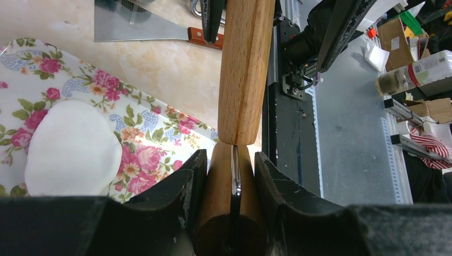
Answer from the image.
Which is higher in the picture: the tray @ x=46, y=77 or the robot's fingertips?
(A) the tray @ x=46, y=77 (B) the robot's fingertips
A
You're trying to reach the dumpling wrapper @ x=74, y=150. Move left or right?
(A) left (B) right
A
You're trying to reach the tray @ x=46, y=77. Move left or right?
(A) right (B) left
B
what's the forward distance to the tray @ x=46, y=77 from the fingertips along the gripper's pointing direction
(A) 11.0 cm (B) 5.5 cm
A
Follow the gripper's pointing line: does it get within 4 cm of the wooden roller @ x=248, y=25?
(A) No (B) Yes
A
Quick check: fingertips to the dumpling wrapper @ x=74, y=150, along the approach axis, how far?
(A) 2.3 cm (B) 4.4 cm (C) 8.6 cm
B
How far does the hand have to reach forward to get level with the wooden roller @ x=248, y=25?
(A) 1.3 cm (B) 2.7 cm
B
